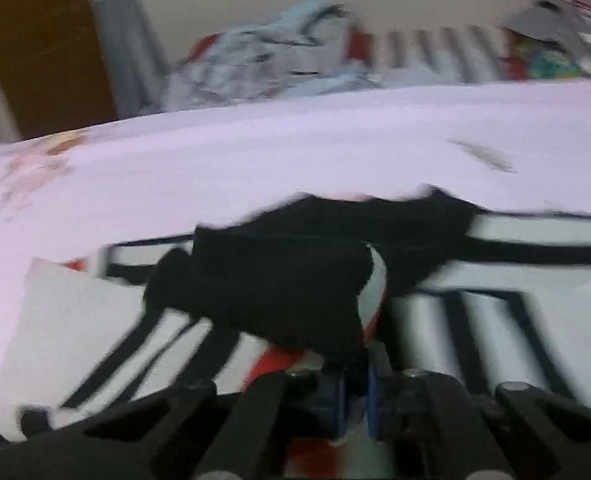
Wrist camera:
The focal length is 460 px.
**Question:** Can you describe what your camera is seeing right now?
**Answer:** A dark gripper is at the bottom of the view, up against a bunched piece of black, white and red fabric. The fabric lies on a pale pinkish surface, with more black and white striped cloth beside it. In the blurry background there are other patterned fabrics and a brown area at the upper left.

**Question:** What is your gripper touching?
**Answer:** Black, white and red fabric

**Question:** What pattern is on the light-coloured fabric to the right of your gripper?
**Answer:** Black stripes

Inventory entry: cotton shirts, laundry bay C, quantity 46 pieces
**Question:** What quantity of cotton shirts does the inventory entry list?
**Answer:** 46 pieces

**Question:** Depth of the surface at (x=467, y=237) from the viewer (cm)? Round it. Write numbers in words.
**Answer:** Twenty-seven centimetres.

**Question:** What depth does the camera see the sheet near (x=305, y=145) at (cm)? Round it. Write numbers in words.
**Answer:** Forty-two centimetres.

